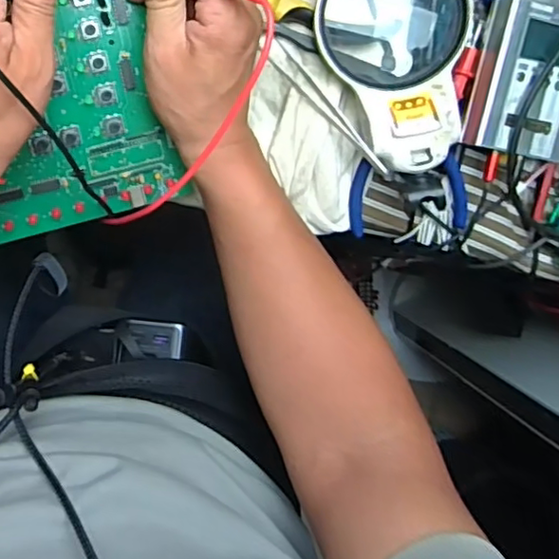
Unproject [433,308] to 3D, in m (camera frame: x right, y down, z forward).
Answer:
(0.233, 0.034, 1.058)

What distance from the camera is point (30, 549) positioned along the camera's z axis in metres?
0.33

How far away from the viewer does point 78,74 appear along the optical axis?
35.4cm

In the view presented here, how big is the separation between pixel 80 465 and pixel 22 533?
0.05 meters

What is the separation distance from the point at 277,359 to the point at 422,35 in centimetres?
24.2

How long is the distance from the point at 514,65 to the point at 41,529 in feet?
1.35

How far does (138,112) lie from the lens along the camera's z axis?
1.238ft

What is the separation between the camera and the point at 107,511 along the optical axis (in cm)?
35.6

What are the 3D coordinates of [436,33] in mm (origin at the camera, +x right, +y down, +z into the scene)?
(106, -172, 419)

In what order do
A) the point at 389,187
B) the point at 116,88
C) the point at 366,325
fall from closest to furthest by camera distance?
the point at 116,88, the point at 366,325, the point at 389,187

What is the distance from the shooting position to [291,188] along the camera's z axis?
1.406 feet

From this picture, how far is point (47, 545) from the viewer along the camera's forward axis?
336 mm

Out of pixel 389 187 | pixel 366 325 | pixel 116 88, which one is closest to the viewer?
pixel 116 88

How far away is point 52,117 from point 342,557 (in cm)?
30.6

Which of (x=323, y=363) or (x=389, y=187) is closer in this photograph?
(x=323, y=363)

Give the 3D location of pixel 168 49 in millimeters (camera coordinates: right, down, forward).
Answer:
(-63, -133, 324)

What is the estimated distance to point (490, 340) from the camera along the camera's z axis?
0.91m

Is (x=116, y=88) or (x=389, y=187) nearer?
(x=116, y=88)

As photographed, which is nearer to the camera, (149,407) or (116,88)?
(116,88)

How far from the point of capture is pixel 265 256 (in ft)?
1.28

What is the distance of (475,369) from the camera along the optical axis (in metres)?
1.00

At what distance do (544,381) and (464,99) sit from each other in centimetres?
49.4

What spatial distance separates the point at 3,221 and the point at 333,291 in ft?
0.72
